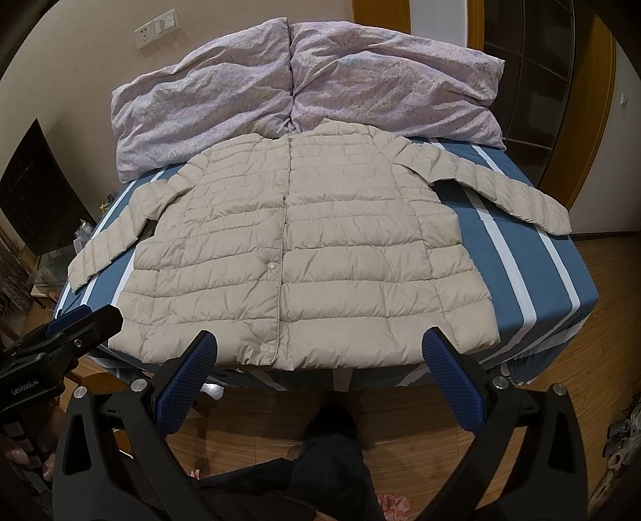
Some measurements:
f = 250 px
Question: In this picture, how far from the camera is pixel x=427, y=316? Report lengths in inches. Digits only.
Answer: 9.8

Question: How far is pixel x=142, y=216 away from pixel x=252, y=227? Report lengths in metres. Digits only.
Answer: 0.272

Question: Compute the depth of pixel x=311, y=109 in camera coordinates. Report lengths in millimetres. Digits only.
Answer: 546

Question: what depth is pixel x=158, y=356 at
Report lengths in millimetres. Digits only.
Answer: 243

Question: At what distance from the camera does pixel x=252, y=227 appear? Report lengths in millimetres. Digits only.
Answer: 337

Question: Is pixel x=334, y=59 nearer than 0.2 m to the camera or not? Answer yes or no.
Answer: No.

